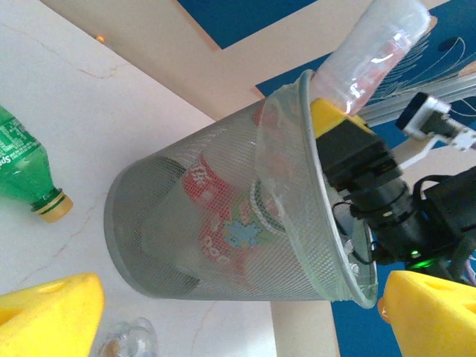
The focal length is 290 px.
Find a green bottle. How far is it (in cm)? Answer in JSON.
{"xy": [21, 167], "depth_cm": 24.5}
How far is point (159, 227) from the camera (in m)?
0.312
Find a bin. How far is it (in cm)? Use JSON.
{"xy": [224, 224], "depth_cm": 27.1}
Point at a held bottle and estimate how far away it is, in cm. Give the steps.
Pixel: (375, 52)
Edge pixels: (347, 36), (390, 71)
Span in pixels = √((390 − 347)² + (71 − 36)²) = 55 px
Real span ≈ 5.2 cm
Distance from the camera = focal length × real span ÷ span in pixels = 290 × 5.2 ÷ 55 = 27.4 cm
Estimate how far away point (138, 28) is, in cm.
44.6
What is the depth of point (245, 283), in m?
0.284
